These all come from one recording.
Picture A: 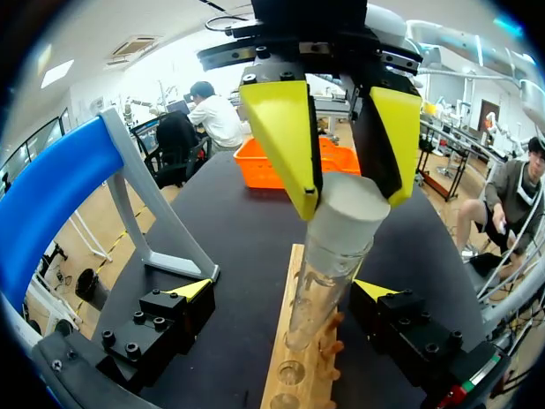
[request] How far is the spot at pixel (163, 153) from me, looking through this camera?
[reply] 117.5 cm
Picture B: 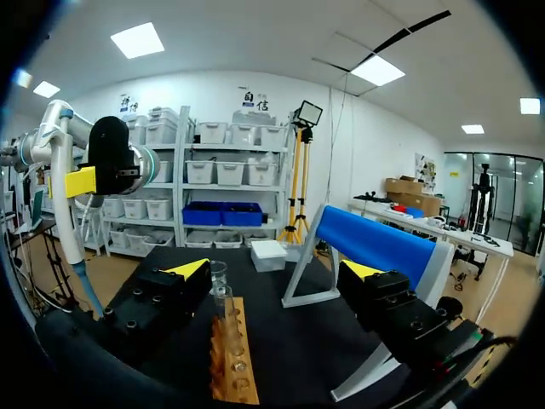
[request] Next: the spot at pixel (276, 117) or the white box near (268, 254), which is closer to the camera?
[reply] The white box near (268, 254)
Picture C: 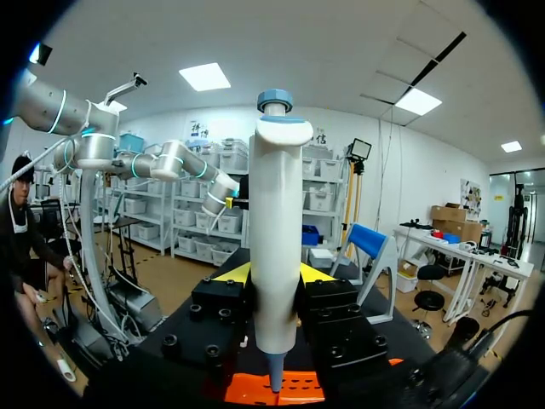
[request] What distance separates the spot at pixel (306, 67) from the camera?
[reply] 169.8 cm
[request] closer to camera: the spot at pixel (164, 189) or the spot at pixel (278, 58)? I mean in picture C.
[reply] The spot at pixel (278, 58)
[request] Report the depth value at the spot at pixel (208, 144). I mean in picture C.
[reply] 231.1 cm
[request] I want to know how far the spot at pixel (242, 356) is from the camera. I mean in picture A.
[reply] 17.3 cm
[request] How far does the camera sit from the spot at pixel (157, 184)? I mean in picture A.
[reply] 121.5 cm
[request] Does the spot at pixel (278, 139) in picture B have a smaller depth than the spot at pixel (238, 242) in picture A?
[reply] No
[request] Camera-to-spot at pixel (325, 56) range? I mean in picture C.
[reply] 142.8 cm
